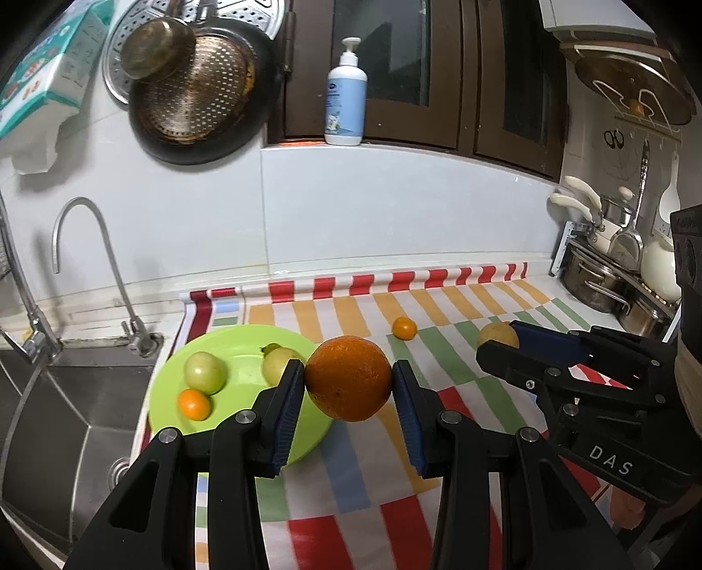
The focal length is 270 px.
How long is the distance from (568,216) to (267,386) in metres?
0.809

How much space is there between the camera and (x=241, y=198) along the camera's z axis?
353 millimetres

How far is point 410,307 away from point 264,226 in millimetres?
267

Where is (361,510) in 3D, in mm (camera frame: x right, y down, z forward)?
(11, 180, 176)

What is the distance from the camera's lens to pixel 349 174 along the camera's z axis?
374 millimetres

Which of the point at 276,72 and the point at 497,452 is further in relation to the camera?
the point at 276,72

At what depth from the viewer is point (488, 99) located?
0.392 metres

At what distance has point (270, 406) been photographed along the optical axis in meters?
0.083

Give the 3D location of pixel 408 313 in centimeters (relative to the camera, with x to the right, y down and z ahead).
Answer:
(9.6, 2.4, 42.5)

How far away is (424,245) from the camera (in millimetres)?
475

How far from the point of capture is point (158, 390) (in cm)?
23.9

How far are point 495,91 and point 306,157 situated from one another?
1.456 feet

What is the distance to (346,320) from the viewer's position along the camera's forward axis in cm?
40.4

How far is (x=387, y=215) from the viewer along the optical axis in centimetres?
42.5

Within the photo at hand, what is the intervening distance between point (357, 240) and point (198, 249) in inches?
10.24

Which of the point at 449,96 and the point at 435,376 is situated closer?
the point at 435,376

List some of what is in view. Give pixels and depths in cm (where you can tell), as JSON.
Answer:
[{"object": "green plate", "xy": [246, 355], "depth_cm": 32.1}, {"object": "yellow-green fruit", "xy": [275, 366], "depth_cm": 26.1}, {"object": "green fruit", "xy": [204, 372], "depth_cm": 25.0}, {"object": "soap bottle", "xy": [345, 110], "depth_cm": 32.4}, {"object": "tap", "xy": [112, 261]}, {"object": "steel sink", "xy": [48, 421]}]

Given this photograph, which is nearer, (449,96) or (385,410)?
(385,410)
